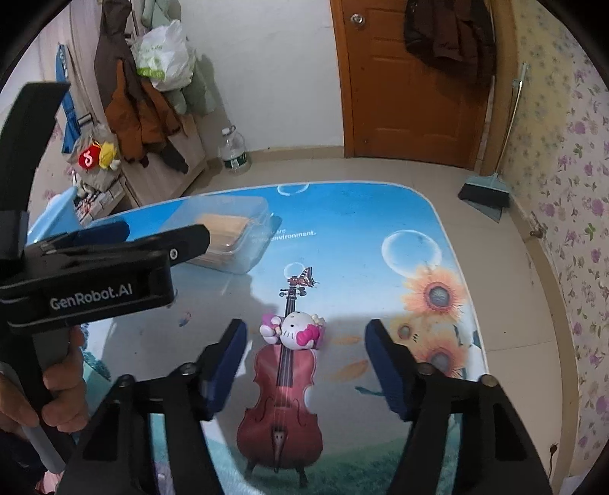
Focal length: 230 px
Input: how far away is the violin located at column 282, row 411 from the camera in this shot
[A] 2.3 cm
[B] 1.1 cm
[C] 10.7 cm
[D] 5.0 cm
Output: C
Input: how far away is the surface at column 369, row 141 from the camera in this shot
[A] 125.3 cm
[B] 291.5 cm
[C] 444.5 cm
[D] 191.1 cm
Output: A
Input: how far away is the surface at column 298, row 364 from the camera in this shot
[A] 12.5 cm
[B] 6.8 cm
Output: A
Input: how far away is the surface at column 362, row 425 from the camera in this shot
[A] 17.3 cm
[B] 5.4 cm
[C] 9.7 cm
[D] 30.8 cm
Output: C
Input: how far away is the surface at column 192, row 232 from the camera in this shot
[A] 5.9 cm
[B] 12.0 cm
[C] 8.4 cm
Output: B
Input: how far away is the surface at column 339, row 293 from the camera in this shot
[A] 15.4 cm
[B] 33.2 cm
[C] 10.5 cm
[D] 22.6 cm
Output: A
